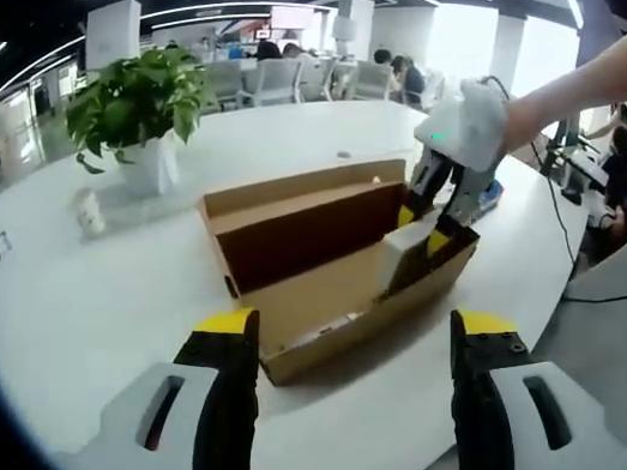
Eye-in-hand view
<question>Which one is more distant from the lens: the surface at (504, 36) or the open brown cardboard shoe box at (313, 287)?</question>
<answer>The surface at (504, 36)</answer>
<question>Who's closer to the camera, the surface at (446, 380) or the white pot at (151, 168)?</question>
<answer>The surface at (446, 380)</answer>
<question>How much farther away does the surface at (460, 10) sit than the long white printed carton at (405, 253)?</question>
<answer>272.8 centimetres</answer>
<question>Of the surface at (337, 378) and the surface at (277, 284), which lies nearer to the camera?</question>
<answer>The surface at (337, 378)</answer>
